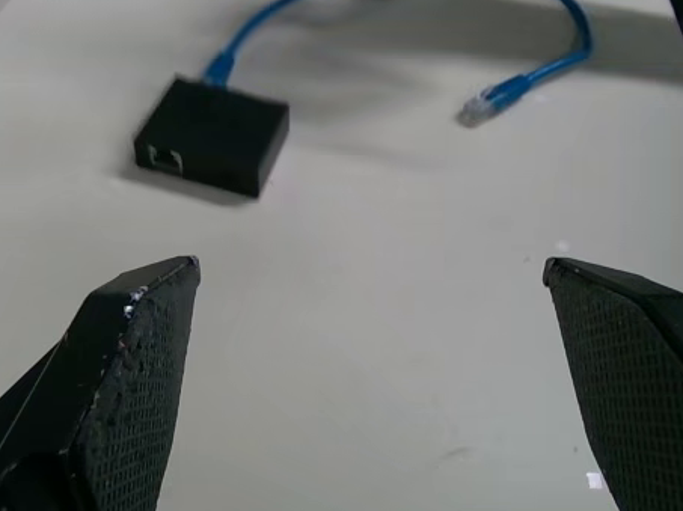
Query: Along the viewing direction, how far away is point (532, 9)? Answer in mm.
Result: ~342 mm
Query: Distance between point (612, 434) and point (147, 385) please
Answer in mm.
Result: ~63 mm
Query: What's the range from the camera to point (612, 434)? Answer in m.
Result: ~0.084 m
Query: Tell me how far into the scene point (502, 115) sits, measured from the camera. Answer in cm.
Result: ~28.6 cm
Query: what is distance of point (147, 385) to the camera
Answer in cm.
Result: ~7.5 cm
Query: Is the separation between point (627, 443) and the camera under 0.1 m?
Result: yes
